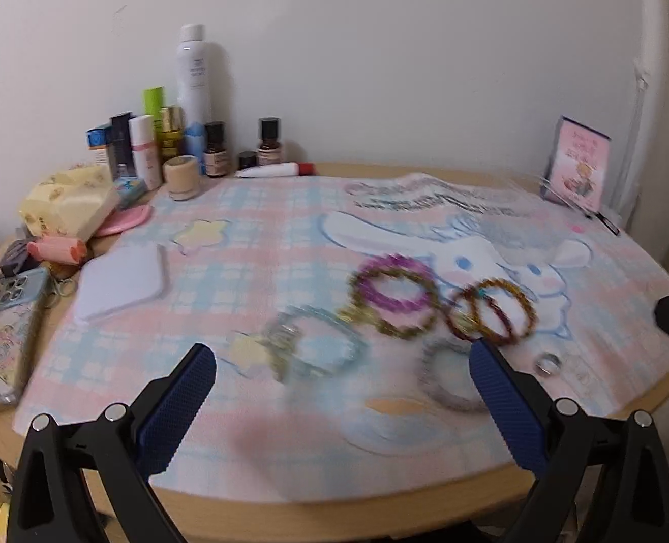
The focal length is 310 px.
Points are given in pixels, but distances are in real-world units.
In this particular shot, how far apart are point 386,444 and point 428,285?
0.471 ft

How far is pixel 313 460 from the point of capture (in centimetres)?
14.3

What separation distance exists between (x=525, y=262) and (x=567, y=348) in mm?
123

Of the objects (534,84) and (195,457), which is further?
(534,84)

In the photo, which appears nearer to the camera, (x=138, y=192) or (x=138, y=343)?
(x=138, y=343)

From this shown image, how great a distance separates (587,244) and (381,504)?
423 mm

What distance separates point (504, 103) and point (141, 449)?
25.59 inches

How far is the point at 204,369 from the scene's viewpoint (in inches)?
3.94

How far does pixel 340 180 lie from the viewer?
1.418 feet

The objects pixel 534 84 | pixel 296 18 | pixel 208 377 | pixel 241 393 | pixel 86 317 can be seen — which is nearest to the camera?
pixel 208 377

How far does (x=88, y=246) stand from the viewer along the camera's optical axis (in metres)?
0.279

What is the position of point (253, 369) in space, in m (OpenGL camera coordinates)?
(-0.051, -0.062, -0.186)

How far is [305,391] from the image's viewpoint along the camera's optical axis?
0.579 ft

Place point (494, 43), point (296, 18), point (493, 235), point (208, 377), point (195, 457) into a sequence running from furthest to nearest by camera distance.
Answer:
point (494, 43) > point (296, 18) > point (493, 235) > point (195, 457) > point (208, 377)

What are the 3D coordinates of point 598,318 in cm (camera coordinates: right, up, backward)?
(26.4, -5.1, -22.8)

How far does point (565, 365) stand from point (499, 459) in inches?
4.00

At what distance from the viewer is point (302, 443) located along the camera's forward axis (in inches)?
5.92

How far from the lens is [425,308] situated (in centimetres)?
23.7

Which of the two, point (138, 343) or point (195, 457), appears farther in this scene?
point (138, 343)

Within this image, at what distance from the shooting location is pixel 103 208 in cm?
29.4

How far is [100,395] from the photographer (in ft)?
0.496

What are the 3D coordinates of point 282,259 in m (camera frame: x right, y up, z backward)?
(-0.046, 0.011, -0.278)

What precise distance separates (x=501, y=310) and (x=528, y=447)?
193mm
